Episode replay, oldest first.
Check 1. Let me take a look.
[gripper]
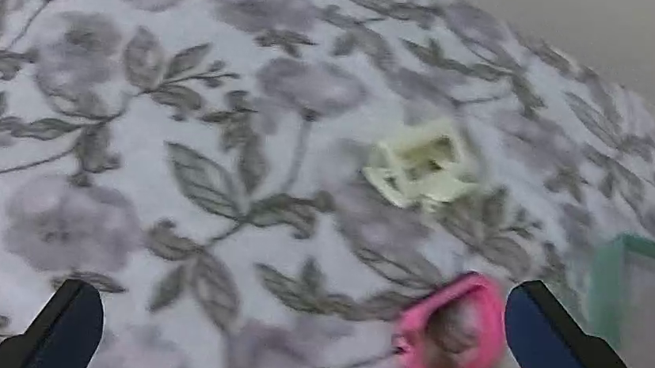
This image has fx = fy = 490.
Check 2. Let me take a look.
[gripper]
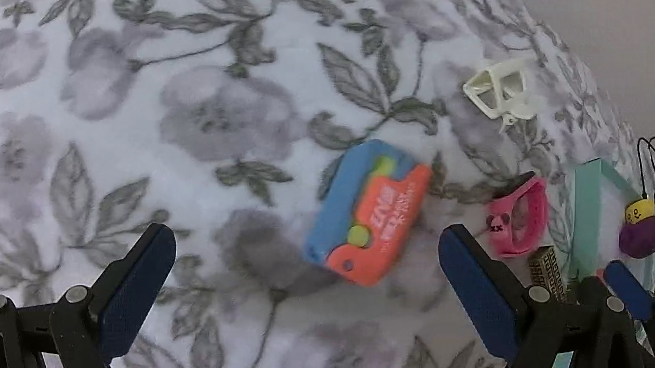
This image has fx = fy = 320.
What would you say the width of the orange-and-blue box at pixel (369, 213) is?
To fit around the orange-and-blue box at pixel (369, 213), the fingers should spread 45 mm.
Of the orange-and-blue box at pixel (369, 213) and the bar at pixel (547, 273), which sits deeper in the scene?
Out of the orange-and-blue box at pixel (369, 213) and the bar at pixel (547, 273), the one further from the camera is the bar.
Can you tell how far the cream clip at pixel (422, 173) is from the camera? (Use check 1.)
The distance between the lens and the cream clip at pixel (422, 173) is 246 mm.
